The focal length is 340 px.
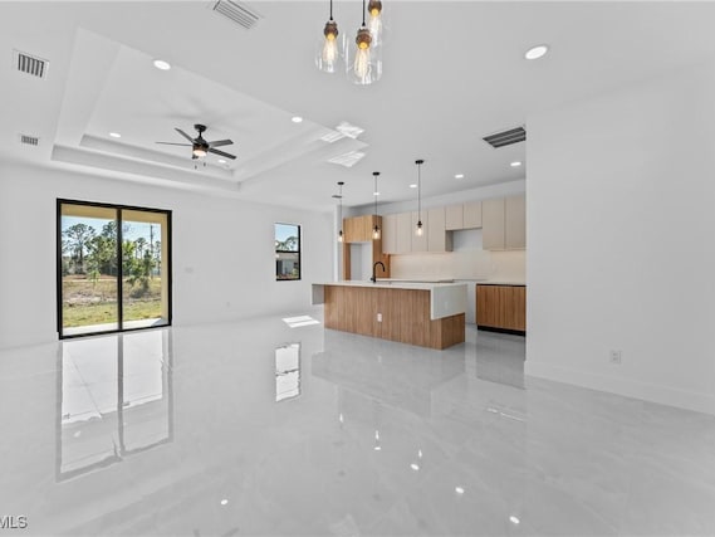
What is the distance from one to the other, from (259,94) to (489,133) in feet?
8.93

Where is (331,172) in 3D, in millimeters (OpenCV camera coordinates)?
(-468, -1627, 5777)

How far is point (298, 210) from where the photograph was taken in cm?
892

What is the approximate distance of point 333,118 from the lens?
3665mm

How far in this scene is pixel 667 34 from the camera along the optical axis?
249 cm

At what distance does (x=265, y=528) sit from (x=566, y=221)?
356cm

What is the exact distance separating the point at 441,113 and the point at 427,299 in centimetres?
244

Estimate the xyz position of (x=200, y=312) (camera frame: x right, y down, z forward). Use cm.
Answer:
(-333, 93, 700)

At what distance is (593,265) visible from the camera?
3.35 metres

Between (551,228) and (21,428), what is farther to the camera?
(551,228)

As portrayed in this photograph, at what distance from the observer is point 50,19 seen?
213cm

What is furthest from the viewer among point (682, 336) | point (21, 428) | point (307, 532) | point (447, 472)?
point (682, 336)

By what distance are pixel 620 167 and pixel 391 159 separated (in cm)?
278

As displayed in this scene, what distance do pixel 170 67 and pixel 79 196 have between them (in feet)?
13.2

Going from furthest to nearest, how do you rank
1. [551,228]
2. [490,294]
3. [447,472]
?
1. [490,294]
2. [551,228]
3. [447,472]

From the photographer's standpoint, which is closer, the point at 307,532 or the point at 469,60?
the point at 307,532

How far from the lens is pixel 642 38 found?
251 centimetres

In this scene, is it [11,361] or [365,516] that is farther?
[11,361]

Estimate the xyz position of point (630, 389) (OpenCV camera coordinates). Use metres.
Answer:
(2.43, 1.08, 3.16)

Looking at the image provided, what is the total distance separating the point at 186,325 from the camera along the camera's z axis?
263 inches

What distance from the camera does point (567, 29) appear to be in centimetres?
238

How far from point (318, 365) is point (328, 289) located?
245 centimetres

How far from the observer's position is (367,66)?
1.60m
